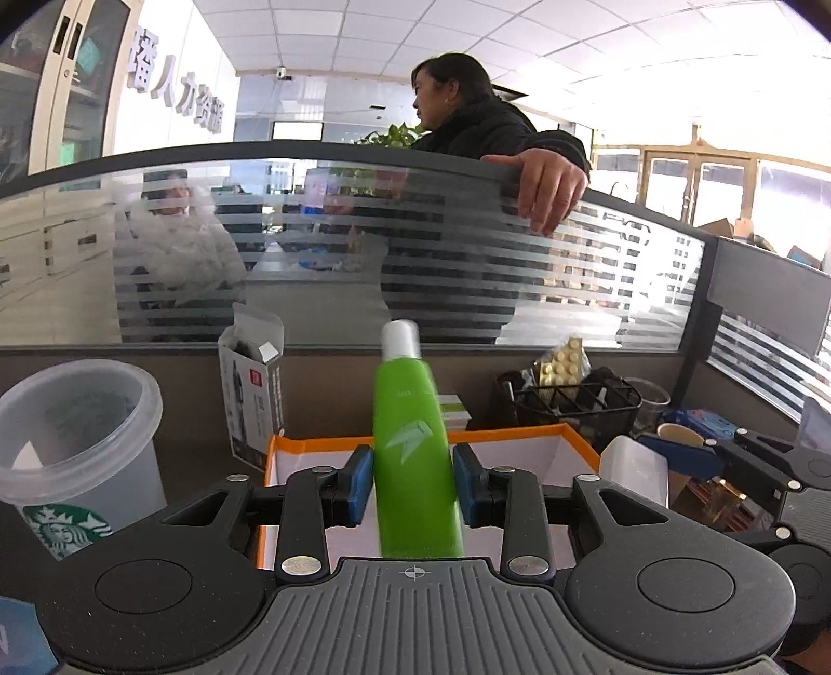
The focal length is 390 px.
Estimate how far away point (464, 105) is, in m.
0.752
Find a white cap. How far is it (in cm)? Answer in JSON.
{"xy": [401, 341], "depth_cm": 18.8}
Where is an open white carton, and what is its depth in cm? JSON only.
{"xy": [255, 395], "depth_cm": 35.5}
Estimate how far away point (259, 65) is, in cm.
310.6
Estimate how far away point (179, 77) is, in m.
1.832
